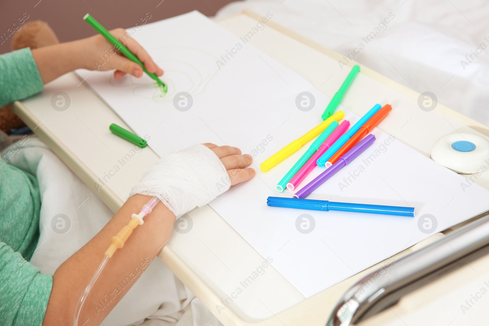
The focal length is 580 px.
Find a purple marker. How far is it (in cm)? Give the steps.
Location: (336, 166)
Opposite edges: (294, 197), (374, 136)
Apparent size = sqrt((374 - 294)^2 + (197 - 136)^2) = 101 px
Real size: about 9.8 cm
Distance = focal length * real size / apparent size = 580 * 9.8 / 101 = 56.3 cm
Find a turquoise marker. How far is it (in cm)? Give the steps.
Location: (307, 156)
Opposite edges: (277, 190), (336, 122)
Apparent size = sqrt((336 - 277)^2 + (190 - 122)^2) = 90 px
Real size: about 9.1 cm
Distance = focal length * real size / apparent size = 580 * 9.1 / 90 = 58.6 cm
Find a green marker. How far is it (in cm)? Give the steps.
Location: (122, 49)
Opposite edges: (85, 14), (167, 90)
Apparent size = sqrt((167 - 85)^2 + (90 - 14)^2) = 112 px
Real size: about 13.5 cm
Distance = focal length * real size / apparent size = 580 * 13.5 / 112 = 69.9 cm
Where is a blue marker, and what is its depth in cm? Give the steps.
Location: (338, 206)
Opposite edges: (266, 201), (414, 213)
Apparent size = sqrt((414 - 266)^2 + (213 - 201)^2) = 148 px
Real size: about 13.5 cm
Distance = focal length * real size / apparent size = 580 * 13.5 / 148 = 52.9 cm
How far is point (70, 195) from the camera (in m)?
0.64
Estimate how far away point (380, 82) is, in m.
0.70
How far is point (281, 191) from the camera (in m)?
0.56
